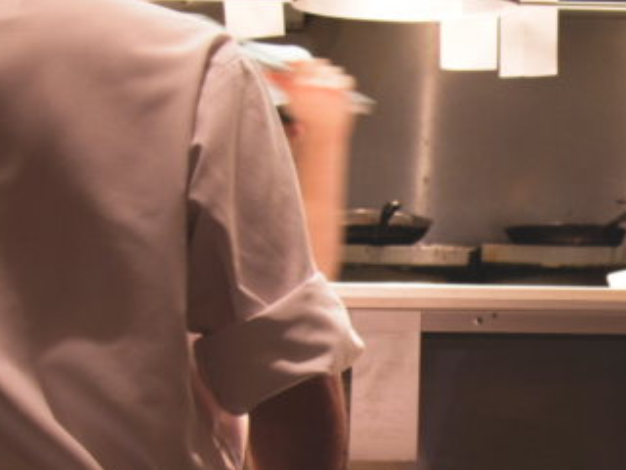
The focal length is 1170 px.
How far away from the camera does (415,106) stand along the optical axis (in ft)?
12.4

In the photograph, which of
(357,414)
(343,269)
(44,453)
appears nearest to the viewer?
(44,453)

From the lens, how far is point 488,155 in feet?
12.4

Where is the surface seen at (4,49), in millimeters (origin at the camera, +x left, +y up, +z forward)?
(234, 140, 910)

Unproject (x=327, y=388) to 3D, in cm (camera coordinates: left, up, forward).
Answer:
(-1, -14, 102)

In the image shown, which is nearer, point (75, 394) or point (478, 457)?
point (75, 394)

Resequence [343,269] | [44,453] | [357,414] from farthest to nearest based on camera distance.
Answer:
1. [343,269]
2. [357,414]
3. [44,453]

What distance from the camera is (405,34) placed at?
3.82 m

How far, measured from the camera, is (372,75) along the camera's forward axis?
12.4 ft

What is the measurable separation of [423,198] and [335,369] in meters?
2.85

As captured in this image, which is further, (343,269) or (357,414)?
(343,269)

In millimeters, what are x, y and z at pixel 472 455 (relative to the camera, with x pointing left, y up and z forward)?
(-303, -418, 2186)

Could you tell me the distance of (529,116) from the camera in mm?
3787

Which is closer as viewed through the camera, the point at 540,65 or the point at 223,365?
the point at 223,365

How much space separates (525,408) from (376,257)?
49.2 inches

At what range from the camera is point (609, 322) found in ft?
6.37

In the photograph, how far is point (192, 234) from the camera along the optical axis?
917 millimetres

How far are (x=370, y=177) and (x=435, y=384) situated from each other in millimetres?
1646

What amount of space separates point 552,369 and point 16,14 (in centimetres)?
154

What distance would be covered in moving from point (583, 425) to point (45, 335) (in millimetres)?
1545

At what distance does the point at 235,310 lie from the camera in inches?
36.2

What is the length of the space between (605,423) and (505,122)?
1.73 m

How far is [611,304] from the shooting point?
1.86 m
